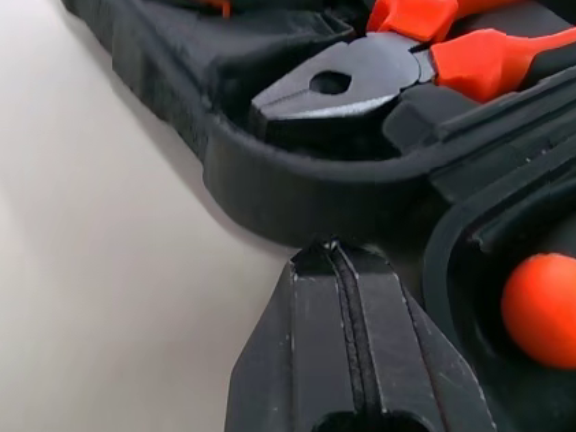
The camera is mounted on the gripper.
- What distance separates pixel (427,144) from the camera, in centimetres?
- 9.6 centimetres
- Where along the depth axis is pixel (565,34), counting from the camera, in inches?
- 5.0 inches
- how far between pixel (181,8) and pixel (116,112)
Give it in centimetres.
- 2.9 centimetres
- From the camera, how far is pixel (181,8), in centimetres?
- 12.5 centimetres
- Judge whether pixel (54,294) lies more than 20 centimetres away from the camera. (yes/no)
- no
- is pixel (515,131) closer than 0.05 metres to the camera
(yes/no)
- no
